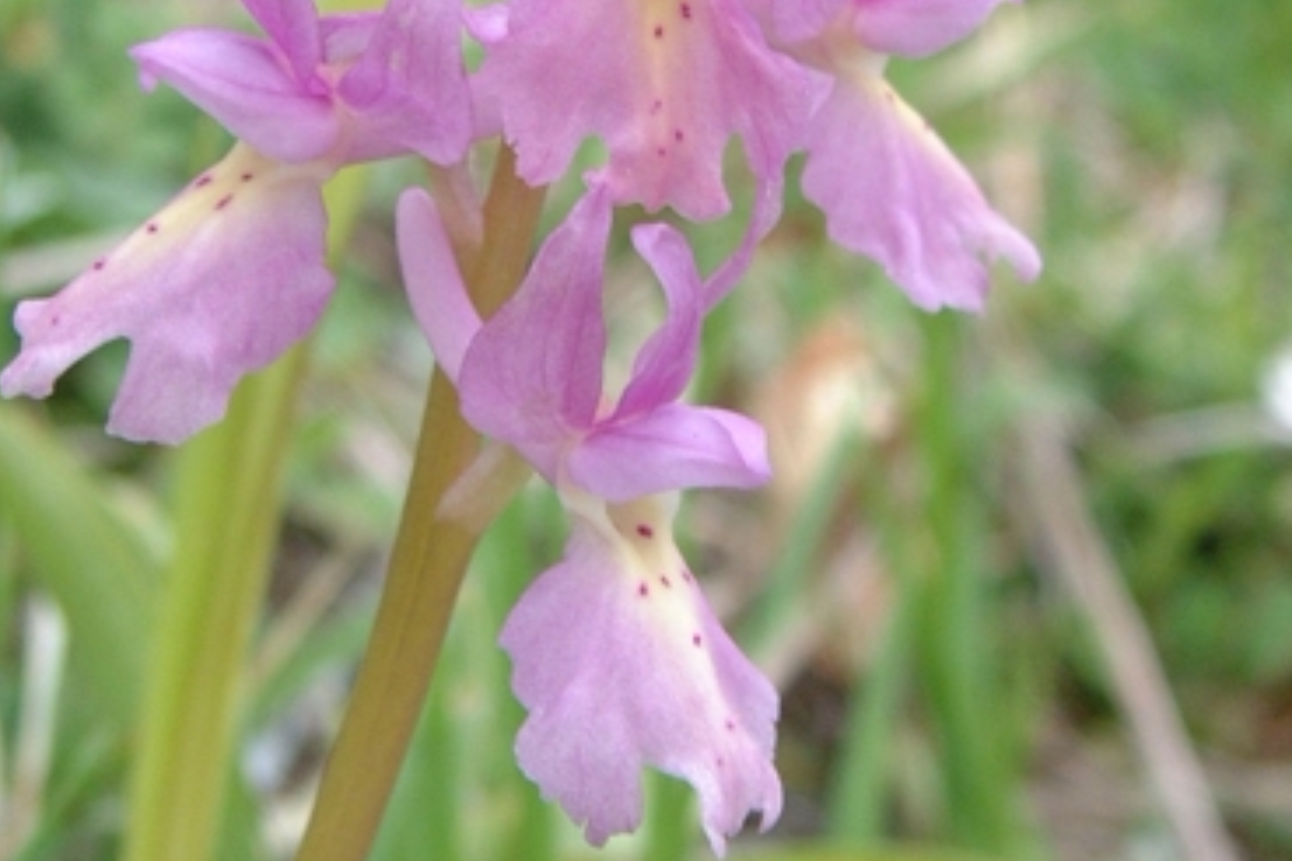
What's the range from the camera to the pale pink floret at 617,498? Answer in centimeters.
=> 13.8
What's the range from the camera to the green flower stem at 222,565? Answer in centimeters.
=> 17.6
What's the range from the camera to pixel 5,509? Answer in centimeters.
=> 19.2
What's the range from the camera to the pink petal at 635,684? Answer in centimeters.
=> 13.4
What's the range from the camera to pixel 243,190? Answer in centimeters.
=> 14.1
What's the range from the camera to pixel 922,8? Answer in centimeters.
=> 14.4
